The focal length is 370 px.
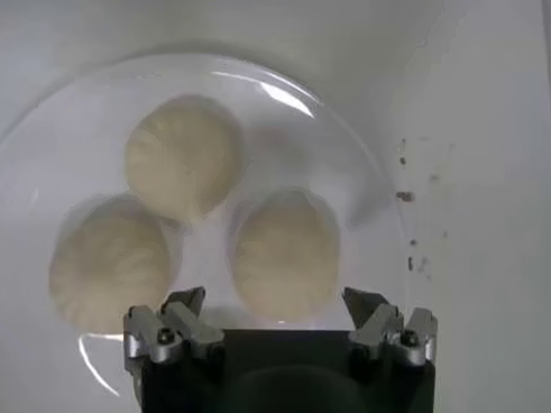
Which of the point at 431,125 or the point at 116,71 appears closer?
the point at 116,71

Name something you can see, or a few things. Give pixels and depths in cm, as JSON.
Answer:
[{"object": "baozi", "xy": [285, 253], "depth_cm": 26.1}]

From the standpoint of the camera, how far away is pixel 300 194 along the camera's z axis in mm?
286

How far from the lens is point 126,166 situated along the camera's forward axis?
0.816 ft

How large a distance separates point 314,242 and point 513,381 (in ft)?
0.703

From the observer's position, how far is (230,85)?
0.863ft

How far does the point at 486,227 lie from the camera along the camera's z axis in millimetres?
319

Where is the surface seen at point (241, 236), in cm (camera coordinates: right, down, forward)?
(-2.5, 2.2, 26.8)

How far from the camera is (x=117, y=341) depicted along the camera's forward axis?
258mm

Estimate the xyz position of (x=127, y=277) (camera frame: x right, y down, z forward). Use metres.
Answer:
(-0.098, 0.047, 0.237)

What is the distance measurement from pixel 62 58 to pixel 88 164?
8.7cm

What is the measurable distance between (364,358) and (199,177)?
159 millimetres

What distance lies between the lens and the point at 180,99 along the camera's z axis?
0.857 ft

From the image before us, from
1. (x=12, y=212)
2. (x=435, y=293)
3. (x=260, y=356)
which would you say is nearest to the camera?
(x=260, y=356)

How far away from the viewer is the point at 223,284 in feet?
0.898

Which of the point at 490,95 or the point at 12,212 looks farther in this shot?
the point at 490,95

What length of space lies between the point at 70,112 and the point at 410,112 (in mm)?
264

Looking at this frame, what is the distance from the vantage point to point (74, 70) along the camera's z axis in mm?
270
